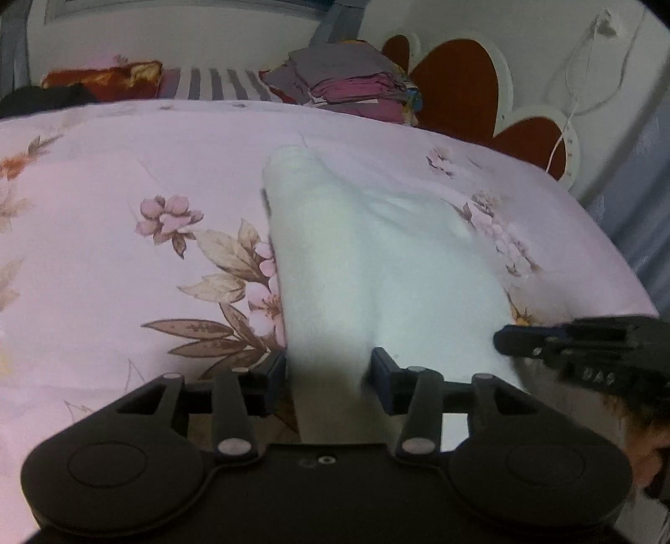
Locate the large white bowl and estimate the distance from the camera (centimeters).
This photo doesn't show any large white bowl.
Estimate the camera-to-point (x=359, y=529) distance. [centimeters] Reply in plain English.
The depth of point (x=359, y=529) is 3.8 cm.
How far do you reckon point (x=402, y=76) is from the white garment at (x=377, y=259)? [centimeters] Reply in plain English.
Going straight from point (x=402, y=76) to the white garment at (x=377, y=259) covers 148.1 cm.
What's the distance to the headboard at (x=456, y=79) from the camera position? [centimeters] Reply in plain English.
The camera is separated from the headboard at (x=456, y=79) by 116.6 cm.
